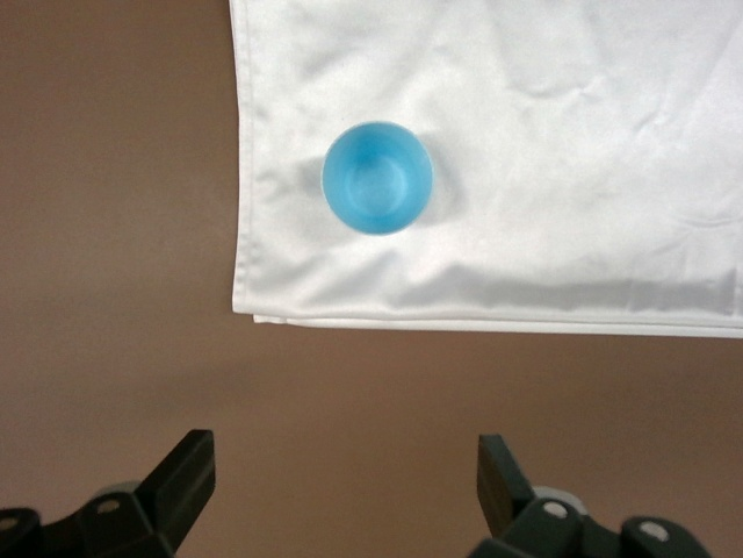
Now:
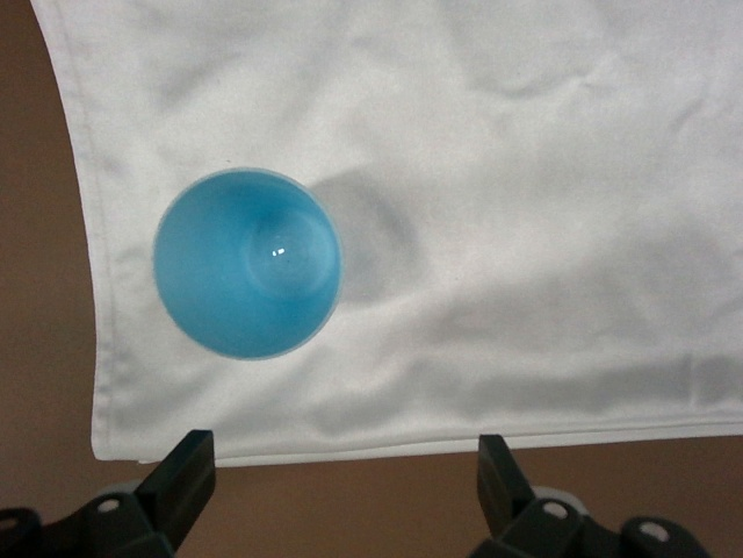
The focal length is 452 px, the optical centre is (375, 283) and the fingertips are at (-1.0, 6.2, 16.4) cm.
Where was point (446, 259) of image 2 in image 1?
[479, 200]
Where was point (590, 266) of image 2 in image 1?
[573, 215]
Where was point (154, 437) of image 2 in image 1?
[275, 299]
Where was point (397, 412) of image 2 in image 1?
[439, 297]
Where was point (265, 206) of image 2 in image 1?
[366, 152]
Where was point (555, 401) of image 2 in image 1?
[542, 300]
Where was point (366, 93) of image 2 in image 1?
[439, 84]
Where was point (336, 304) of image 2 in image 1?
[407, 223]
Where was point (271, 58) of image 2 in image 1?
[379, 53]
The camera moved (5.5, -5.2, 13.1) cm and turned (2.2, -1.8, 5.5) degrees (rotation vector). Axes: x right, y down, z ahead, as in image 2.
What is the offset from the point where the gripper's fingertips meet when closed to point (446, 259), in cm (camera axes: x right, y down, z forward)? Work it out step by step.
Match in image 1: (479, 200)
Lens distortion: small
Without the rotation = (479, 200) rotated by (-2.2, 1.8, -5.5) degrees = (486, 207)
Shift in y = 207 - 259 = -52 px
Pixels from centre = 207 - 283 = -76 px
Depth = (focal length * move down - pixels from centre * move ahead) / shift = (452 * (-5.2) - (-76) * 13.1) / (-52) = (-2350.4 - (-995.6)) / (-52) = -1354.8 / (-52) = 26.1 cm
Right of the camera = (x - centre x) * depth / focal length = (446 - 375) * 26.1 / 452 = 4.1 cm
Down from the camera = (y - centre y) * depth / focal length = (259 - 283) * 26.1 / 452 = -1.4 cm
From the fingertips = (right, down, depth) - fingertips = (4.1, -1.4, 26.1) - (-1.0, 6.2, 16.4) = (5.1, -7.6, 9.7) cm
Between the fingers? no
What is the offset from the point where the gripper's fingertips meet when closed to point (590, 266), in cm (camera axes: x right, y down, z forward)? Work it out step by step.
Match in image 1: (573, 215)
Lens distortion: small
Without the rotation = (573, 215) rotated by (-2.2, 1.8, -5.5) degrees = (582, 212)
Shift in y = 212 - 266 = -54 px
Pixels from centre = 212 - 283 = -71 px
Depth = (focal length * move down - pixels from centre * move ahead) / shift = (452 * (-5.2) - (-71) * 13.1) / (-54) = (-2350.4 - (-930.1)) / (-54) = -1420.3 / (-54) = 26.3 cm
Right of the camera = (x - centre x) * depth / focal length = (590 - 375) * 26.3 / 452 = 12.5 cm
Down from the camera = (y - centre y) * depth / focal length = (266 - 283) * 26.3 / 452 = -1.0 cm
From the fingertips = (right, down, depth) - fingertips = (12.5, -1.0, 26.3) - (-1.0, 6.2, 16.4) = (13.5, -7.2, 9.9) cm
Between the fingers? no
